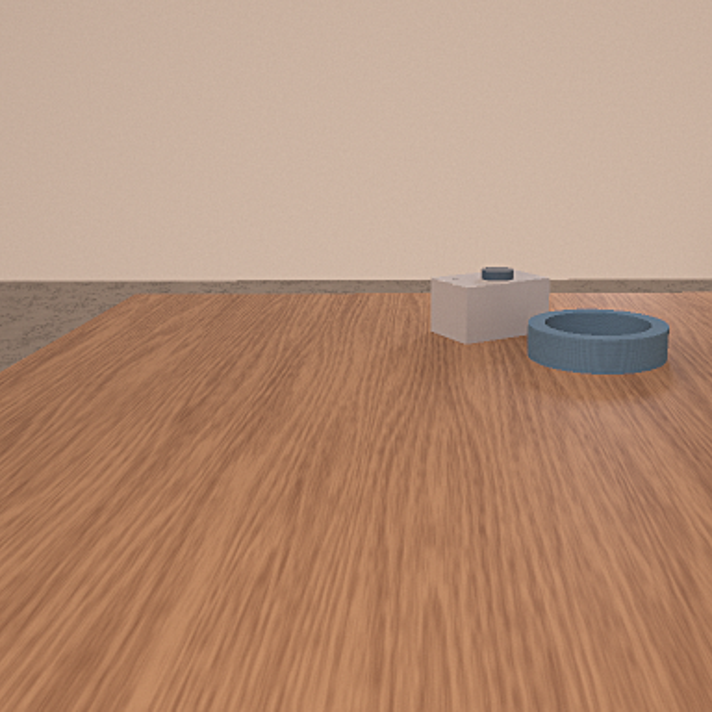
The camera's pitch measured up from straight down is 75 degrees.
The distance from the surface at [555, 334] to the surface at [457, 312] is 0.103 meters.
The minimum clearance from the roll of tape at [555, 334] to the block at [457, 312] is 0.028 meters.
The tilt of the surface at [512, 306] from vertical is 0 degrees.
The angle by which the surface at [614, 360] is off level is 90 degrees.
